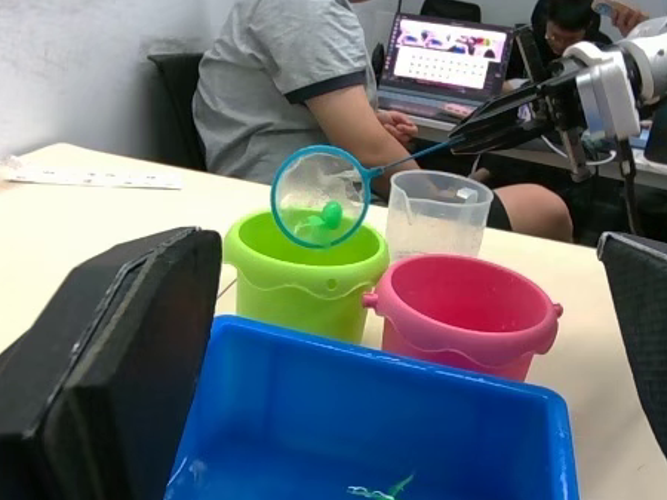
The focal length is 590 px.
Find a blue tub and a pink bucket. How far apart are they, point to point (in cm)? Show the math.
Blue tub: pixel (300, 417), depth ≈ 31.8 cm
Pink bucket: pixel (454, 310), depth ≈ 41.8 cm
Difference in the image plane ≈ 10.2 cm
Depth difference = 41.8 - 31.8 = 10.0 cm
Straight-line distance = √(difference in the image plane² + depth difference²) = √(10.2² + 10.0²) = 14.3 cm
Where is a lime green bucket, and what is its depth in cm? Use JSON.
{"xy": [292, 287], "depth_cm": 36.3}
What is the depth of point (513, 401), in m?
0.293
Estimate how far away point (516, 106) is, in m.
0.390
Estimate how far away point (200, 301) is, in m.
0.089
